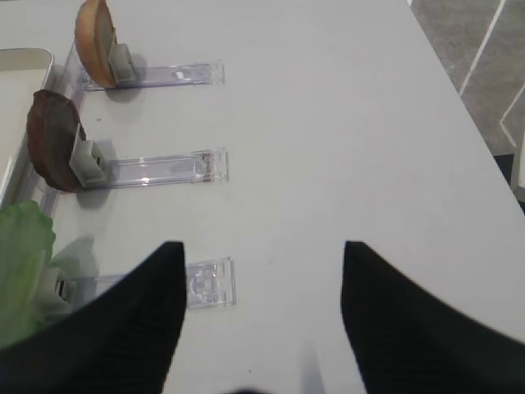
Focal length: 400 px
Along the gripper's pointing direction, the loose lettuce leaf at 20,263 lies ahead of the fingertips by 13.4cm.
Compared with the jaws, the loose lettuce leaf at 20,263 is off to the left.
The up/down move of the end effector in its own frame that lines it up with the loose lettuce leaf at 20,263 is 8.3cm down.
